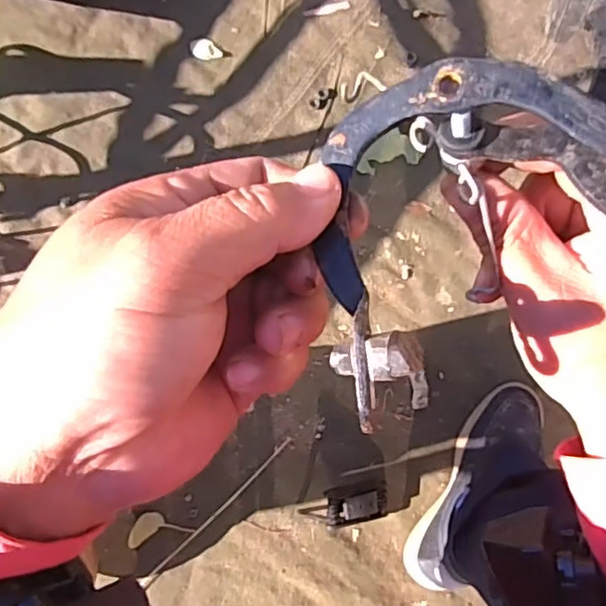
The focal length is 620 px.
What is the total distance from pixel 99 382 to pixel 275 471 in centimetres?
62.8

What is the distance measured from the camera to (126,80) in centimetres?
83.1

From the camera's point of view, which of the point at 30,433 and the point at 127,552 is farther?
the point at 127,552

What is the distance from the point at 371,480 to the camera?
2.478 feet

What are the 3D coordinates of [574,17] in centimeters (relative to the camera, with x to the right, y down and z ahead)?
(10.2, -10.6, 23.5)

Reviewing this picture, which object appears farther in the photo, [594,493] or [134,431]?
[594,493]

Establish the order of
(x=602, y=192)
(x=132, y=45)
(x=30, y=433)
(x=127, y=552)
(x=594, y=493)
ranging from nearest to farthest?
(x=30, y=433) < (x=602, y=192) < (x=594, y=493) < (x=127, y=552) < (x=132, y=45)

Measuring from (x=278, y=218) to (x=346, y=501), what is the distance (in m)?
0.597

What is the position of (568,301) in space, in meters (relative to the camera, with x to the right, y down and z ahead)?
(0.093, 0.000, 0.212)

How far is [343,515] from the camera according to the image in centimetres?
70.9

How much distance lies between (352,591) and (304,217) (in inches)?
26.25

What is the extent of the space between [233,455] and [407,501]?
22.4 centimetres

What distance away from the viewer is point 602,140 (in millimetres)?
178

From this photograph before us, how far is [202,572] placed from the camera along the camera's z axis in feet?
2.422

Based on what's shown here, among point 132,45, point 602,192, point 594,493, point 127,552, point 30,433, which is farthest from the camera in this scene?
point 132,45

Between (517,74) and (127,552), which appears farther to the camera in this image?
(127,552)

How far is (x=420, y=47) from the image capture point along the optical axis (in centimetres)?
86.7

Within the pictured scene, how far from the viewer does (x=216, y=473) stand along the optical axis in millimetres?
760

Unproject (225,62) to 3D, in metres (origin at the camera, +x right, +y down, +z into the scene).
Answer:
(-0.098, -0.309, 0.852)

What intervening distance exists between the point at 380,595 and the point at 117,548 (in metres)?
0.321

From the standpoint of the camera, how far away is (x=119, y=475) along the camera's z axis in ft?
0.609

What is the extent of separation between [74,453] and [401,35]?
2.699ft

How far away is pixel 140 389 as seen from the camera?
166mm
